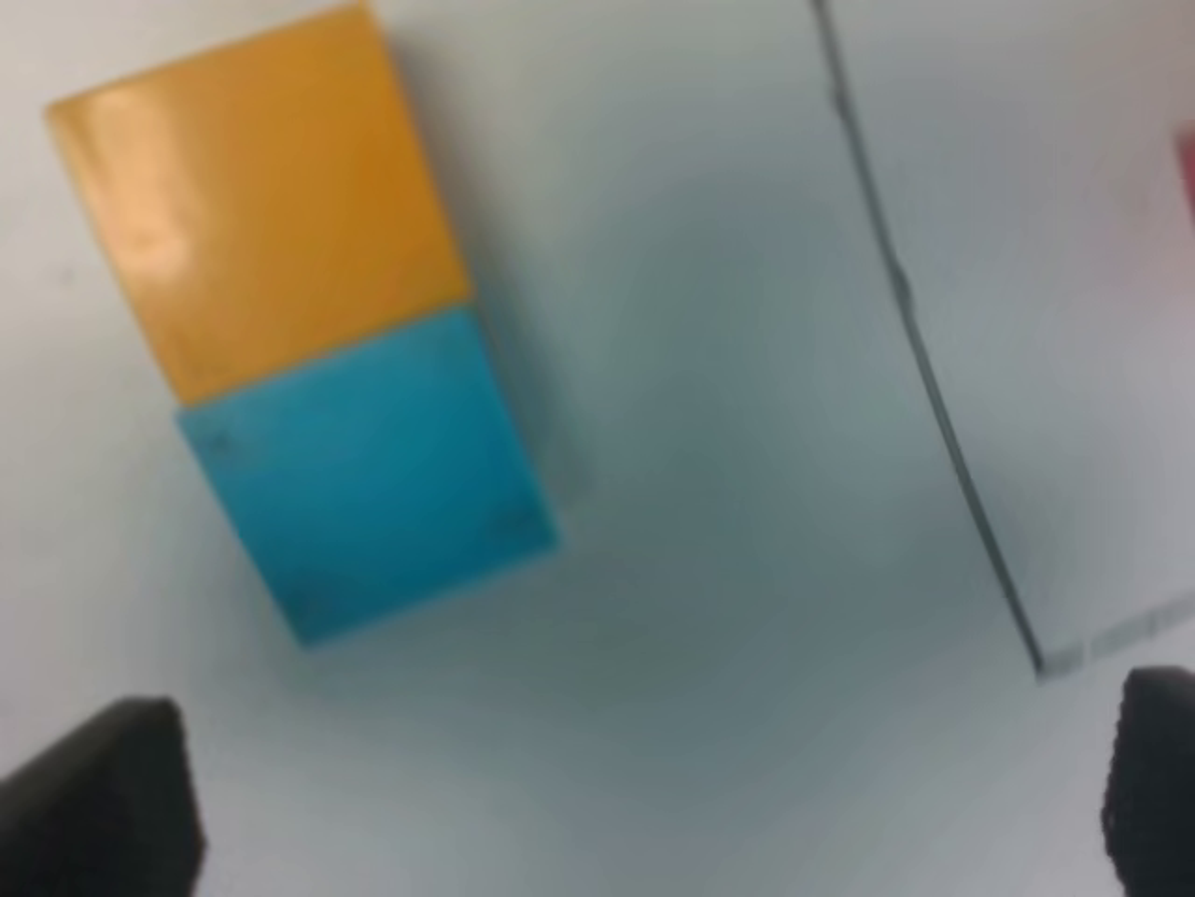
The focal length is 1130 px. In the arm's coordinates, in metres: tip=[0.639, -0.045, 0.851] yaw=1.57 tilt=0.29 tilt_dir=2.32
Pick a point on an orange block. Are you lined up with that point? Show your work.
Orange block: pixel (264, 197)
Spot straight below the gripper: (534, 582)
Error right in the picture ~ -0.035 m
Error up in the picture ~ 0.056 m
Picture right, in the arm's axes = (cos(yaw), sin(yaw)) = (cos(1.57), sin(1.57)) = (0.001, 1.000)
Picture up, in the arm's axes = (-sin(yaw), cos(yaw)) = (-1.000, 0.001)
Move = error right * picture right + error up * picture up = -0.035 * (0.001, 1.000) + 0.056 * (-1.000, 0.001) = (-0.056, -0.035) m
Goal = tip + move = (0.639, -0.045) + (-0.056, -0.035) = (0.583, -0.080) m
Distance to move = sqrt((-0.056)**2 + (-0.035)**2) = 0.066 m
Lined up (within 0.02 m)? 0.066 >= 0.02, so no
